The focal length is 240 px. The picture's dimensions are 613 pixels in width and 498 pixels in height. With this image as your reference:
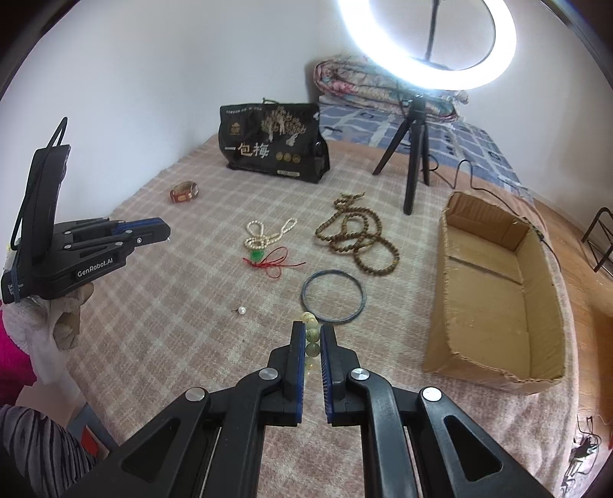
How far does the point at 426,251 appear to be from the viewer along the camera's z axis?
29.8 centimetres

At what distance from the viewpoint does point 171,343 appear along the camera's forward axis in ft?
0.734

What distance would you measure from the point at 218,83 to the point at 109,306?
27.00 inches

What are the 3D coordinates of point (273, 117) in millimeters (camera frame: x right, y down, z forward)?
(-63, -269, 363)

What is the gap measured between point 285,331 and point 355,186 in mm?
295

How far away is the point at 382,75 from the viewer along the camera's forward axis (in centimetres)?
78.2

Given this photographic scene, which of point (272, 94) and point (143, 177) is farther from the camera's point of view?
point (272, 94)

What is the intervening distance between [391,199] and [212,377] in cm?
37.7

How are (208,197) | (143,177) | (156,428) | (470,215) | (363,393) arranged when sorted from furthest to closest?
(143,177), (208,197), (470,215), (363,393), (156,428)

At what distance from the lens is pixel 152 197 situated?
422 millimetres

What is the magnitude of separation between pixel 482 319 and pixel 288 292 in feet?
0.771

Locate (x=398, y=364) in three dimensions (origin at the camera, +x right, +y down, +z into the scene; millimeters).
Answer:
(87, 95, 204)

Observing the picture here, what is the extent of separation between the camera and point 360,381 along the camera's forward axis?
0.069m

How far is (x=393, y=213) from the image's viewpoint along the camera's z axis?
355 millimetres

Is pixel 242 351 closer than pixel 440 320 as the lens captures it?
No

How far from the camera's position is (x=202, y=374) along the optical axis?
203mm

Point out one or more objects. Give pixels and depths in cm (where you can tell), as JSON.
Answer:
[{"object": "open cardboard box", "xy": [494, 290], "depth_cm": 24.2}, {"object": "pale bead bracelet", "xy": [311, 337]}]

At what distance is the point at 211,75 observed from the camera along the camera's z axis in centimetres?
49.1
